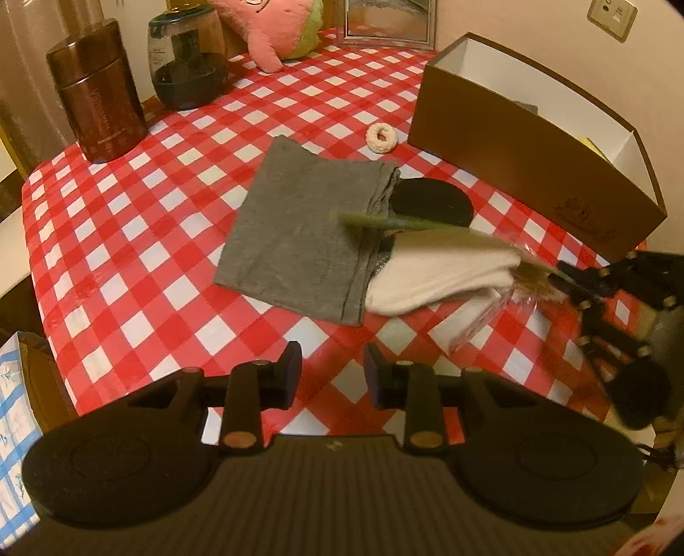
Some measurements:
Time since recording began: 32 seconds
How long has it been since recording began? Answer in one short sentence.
It has been 32 seconds since recording began.
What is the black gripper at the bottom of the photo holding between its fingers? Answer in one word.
Nothing
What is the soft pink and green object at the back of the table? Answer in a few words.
A plush toy
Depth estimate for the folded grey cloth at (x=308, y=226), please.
roughly 288 mm
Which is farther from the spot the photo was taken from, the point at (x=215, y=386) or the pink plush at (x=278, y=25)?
the pink plush at (x=278, y=25)
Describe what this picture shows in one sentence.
A black robot gripper faces a table with a red and white checked cloth, where a grey cloth, an open brown box and other items sit while a second black arm reaches in from the right.
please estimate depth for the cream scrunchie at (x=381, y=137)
roughly 387 mm
